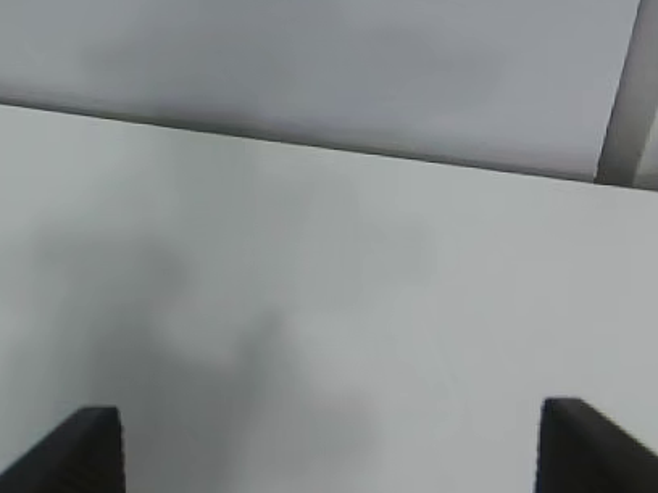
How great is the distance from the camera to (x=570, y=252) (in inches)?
15.28

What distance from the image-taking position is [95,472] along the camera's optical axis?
0.105 metres

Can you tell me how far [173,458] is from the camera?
14.24 inches

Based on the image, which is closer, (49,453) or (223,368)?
(49,453)

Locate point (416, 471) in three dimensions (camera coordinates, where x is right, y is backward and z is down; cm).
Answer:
(3.7, -34.5, 9.6)

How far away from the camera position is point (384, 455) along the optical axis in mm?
350

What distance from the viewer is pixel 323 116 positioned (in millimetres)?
422

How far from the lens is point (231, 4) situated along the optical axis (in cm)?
34.9

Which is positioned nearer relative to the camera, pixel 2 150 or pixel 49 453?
pixel 49 453

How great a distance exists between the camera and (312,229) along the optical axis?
1.312ft

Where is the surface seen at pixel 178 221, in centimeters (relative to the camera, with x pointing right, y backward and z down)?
(-7.5, -39.7, -1.2)

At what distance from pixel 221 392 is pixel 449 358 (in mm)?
105

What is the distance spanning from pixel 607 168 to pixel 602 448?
1.158 ft

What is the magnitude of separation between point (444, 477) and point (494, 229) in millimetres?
123

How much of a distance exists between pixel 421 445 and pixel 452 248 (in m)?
0.097

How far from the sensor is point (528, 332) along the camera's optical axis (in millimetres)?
370

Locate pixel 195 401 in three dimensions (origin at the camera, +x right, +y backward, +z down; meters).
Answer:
(-0.061, -0.369, 0.071)

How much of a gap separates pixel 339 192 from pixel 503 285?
0.307 ft

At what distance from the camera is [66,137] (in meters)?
0.415

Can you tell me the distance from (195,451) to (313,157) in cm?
15.8

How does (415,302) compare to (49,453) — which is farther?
(415,302)
